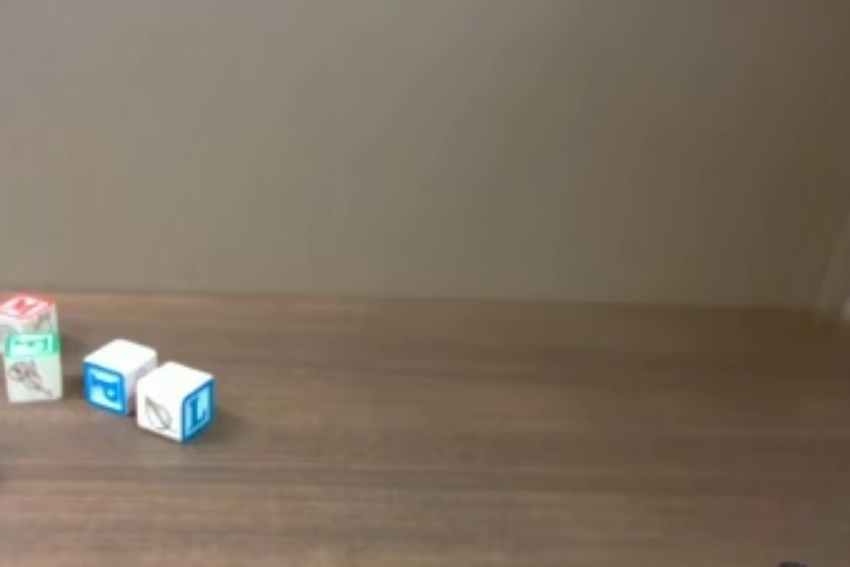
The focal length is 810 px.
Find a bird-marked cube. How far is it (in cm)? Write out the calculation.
Pixel: (173, 390)
Edge pixels: (138, 402), (213, 402)
Size in the image = 213 - 138 = 75 px
Actual size: about 4.1 cm
Distance from the camera = focal length * actual size / size in the image = 810 * 4.1 / 75 = 44.3 cm
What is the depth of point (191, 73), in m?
0.557
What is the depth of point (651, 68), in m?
0.599
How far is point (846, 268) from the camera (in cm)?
69.8
